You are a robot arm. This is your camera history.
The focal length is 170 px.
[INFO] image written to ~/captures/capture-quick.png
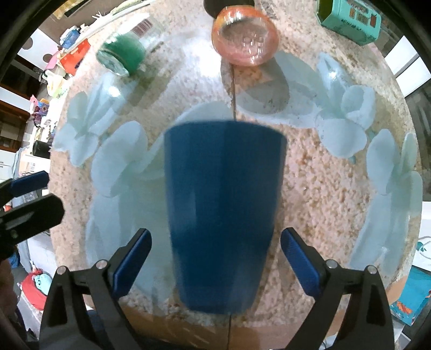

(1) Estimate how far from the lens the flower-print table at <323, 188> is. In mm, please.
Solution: 129 millimeters.
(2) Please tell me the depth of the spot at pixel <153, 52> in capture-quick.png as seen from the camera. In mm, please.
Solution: 163 millimeters.
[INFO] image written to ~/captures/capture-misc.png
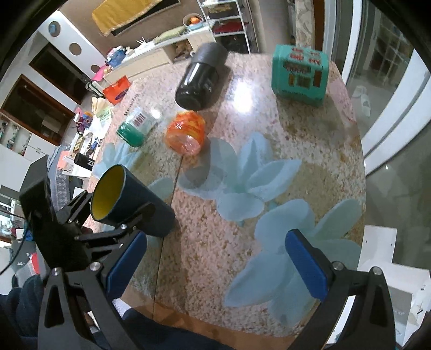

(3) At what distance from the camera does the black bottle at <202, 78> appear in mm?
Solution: 265 millimeters.
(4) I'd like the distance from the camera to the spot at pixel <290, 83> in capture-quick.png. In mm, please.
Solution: 138 millimeters.
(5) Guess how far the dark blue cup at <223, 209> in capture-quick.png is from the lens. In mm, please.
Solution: 74 millimeters.
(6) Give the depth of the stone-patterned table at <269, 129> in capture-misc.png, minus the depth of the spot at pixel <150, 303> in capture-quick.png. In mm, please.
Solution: 119 millimeters.
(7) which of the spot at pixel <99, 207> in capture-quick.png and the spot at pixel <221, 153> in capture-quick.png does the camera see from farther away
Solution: The spot at pixel <99, 207> in capture-quick.png.
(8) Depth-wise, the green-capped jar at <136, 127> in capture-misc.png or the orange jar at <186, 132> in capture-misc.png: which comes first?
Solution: The orange jar.
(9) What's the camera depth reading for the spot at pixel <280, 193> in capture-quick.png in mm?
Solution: 134 millimeters.
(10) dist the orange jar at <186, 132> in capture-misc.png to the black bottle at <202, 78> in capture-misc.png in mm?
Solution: 126 millimeters.
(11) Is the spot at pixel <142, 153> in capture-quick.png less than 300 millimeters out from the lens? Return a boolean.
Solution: True
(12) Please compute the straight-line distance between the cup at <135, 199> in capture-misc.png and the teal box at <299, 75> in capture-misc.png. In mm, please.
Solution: 282 millimeters.
